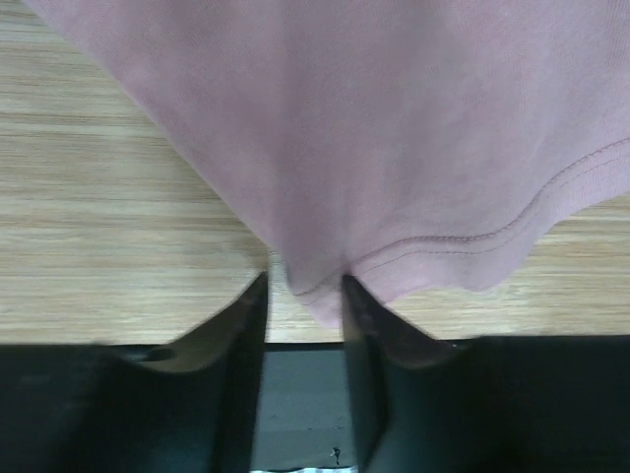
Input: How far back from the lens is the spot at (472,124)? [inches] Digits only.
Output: 4.7
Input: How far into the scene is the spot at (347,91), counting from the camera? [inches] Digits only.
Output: 4.4
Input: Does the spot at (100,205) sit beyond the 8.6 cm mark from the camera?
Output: Yes.
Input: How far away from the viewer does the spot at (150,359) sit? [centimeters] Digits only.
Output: 7.2
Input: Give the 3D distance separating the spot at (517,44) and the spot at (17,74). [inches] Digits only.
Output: 5.4
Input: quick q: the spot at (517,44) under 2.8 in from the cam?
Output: No.
